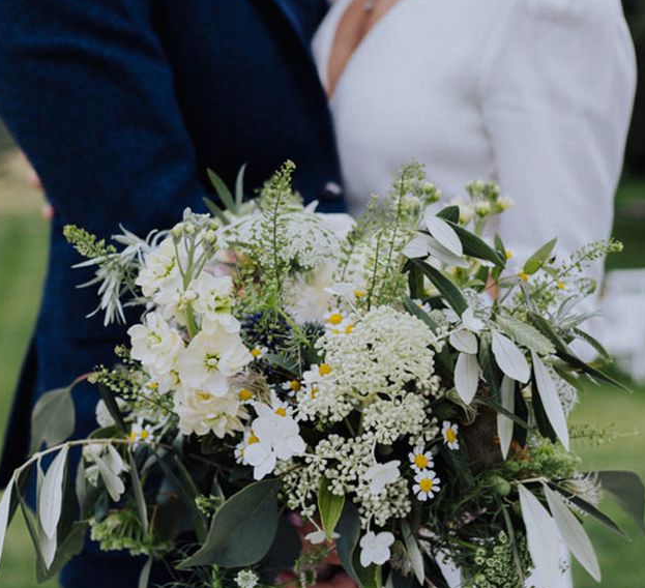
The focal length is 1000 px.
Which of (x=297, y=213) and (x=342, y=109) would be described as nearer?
(x=297, y=213)

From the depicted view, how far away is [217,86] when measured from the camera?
171cm

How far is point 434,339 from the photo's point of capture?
3.81ft

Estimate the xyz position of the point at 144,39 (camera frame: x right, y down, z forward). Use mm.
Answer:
(-285, -406, 1586)

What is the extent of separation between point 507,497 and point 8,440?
1.13 m

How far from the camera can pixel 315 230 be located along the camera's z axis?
4.39ft

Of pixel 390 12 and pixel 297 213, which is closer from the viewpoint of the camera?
pixel 297 213

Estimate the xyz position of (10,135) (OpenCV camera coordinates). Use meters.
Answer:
(-0.52, -0.27, 1.67)

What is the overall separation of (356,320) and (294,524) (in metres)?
0.33

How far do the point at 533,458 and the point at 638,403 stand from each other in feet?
26.1

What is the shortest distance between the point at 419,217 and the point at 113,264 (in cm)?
40

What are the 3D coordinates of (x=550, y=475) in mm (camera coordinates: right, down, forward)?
(287, 229, 1276)

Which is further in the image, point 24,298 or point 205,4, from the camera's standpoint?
point 24,298

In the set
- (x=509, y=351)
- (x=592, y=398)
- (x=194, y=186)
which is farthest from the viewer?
(x=592, y=398)

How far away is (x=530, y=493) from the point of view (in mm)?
1217

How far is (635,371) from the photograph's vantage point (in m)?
9.65

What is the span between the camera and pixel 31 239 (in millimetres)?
19276

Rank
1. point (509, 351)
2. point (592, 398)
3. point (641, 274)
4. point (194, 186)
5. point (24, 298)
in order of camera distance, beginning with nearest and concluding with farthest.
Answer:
1. point (509, 351)
2. point (194, 186)
3. point (592, 398)
4. point (641, 274)
5. point (24, 298)

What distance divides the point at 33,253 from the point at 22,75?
57.3 ft

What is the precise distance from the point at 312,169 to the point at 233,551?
827 millimetres

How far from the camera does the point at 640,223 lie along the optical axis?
20810 mm

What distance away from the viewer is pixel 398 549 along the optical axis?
1247 mm

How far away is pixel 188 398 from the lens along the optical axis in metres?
1.20
